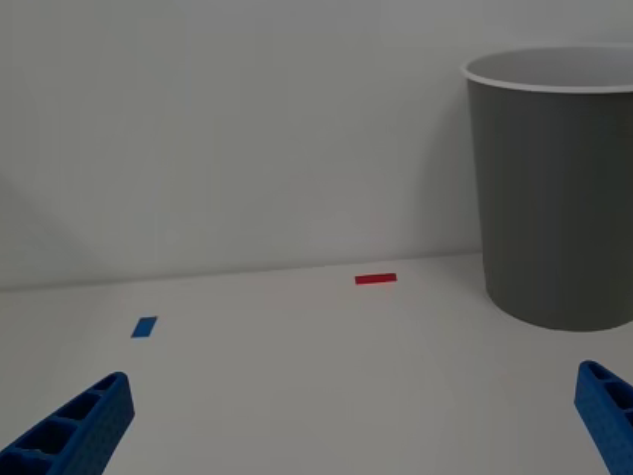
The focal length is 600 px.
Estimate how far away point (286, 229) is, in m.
0.69
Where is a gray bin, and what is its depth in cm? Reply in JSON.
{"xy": [577, 179], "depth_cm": 47.6}
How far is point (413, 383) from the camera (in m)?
0.50
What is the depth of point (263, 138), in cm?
64.0
